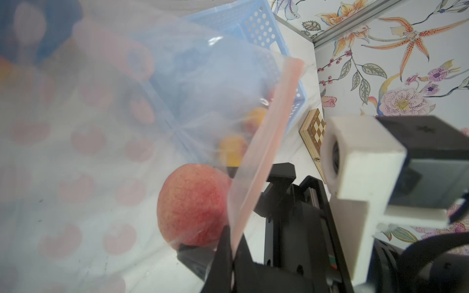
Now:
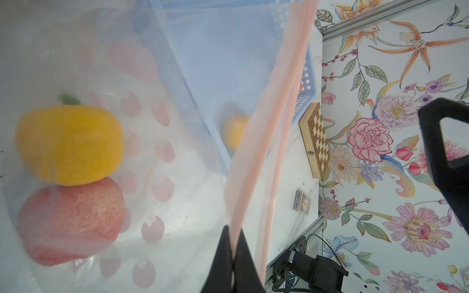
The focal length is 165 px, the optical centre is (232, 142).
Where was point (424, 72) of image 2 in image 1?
[423, 62]
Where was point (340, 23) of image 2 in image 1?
[329, 29]
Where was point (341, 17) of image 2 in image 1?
[329, 24]
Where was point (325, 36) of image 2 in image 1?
[316, 44]
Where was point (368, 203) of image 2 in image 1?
hidden
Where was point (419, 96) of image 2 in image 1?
[423, 87]
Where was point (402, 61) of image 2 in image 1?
[398, 54]
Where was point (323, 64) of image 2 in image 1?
[319, 69]
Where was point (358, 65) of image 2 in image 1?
[354, 65]
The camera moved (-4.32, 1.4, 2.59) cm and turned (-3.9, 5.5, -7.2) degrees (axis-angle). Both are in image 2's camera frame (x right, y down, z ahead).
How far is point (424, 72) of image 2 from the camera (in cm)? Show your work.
Match in image 1: (423, 62)
Lens distortion: small
Corrected for the turn = (423, 62) rotated by (3.9, -5.5, 7.2) degrees = (402, 79)
Disparity in x = 402 − 424 = -22 px
Pixels from centre = 402 − 232 = 170 px
Depth = (focal length × move right − pixels from centre × move ahead) / disparity = (165 × (-4.32) − 170 × 2.59) / (-22) = (-712.8 − 440.3) / (-22) = -1153.1 / (-22) = 52.4 cm
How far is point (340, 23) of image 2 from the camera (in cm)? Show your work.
Match in image 1: (329, 29)
Lens distortion: small, but non-square pixels can throw off triangulation
Estimated depth ≈ 65.7 cm
